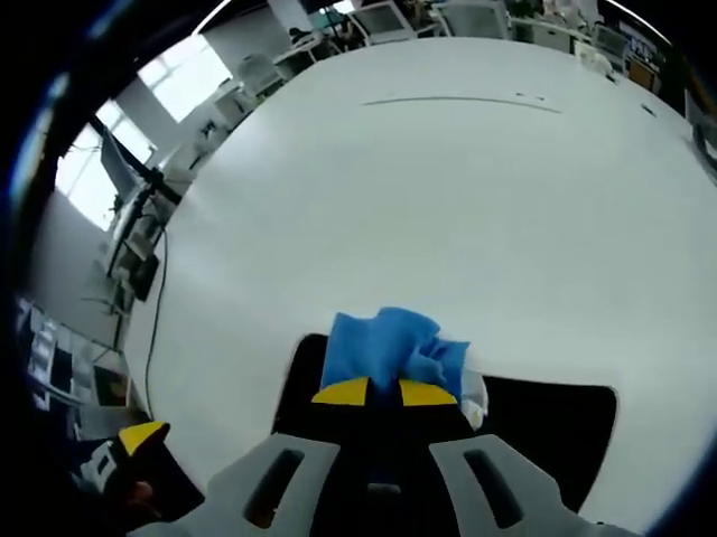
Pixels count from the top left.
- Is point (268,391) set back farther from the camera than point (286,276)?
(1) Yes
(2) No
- 2
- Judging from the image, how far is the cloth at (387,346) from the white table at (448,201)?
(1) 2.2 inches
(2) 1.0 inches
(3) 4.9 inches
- 3
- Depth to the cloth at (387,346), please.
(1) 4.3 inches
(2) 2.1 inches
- 1
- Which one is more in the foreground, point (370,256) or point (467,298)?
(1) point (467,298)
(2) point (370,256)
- 1
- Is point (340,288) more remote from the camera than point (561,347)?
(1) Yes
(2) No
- 1
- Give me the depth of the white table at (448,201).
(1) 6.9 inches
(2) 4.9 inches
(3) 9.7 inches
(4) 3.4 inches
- 1
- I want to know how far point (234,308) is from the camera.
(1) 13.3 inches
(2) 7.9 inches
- 2
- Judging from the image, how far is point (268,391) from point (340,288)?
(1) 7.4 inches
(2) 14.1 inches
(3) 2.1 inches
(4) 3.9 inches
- 4
